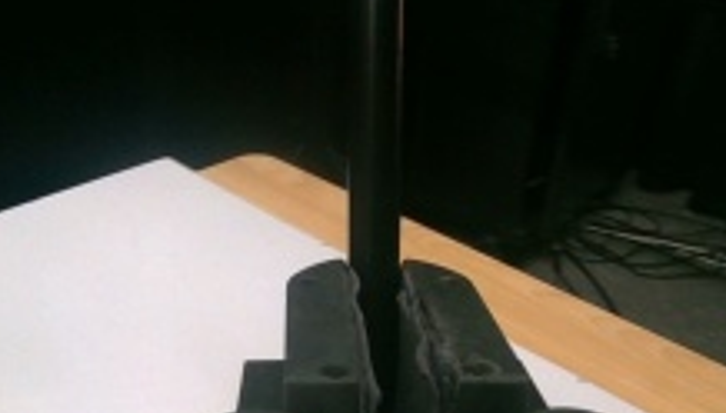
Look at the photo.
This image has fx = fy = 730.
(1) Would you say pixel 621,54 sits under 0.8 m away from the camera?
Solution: no
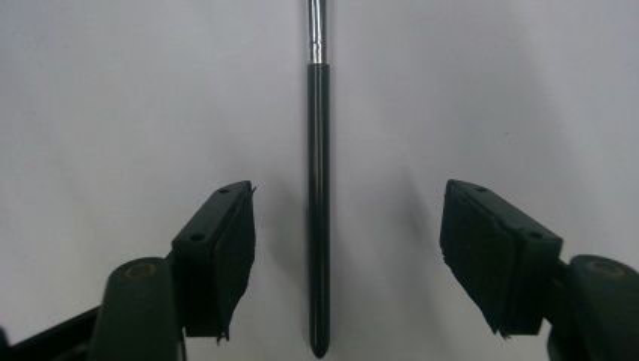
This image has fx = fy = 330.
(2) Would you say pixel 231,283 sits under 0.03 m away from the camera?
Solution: no
